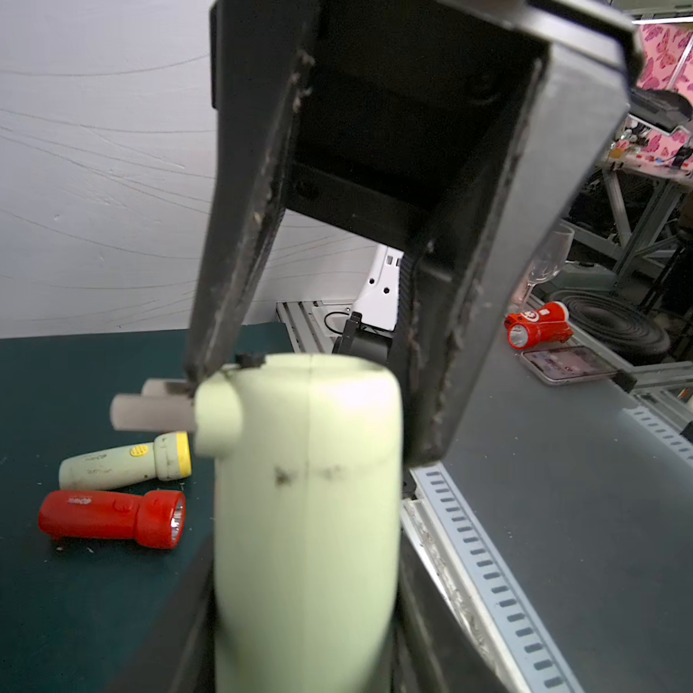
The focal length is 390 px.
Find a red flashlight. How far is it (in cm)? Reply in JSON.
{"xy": [75, 513], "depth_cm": 34.2}
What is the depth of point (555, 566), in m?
0.377
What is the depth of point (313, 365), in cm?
7.7
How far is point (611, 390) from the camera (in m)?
0.609
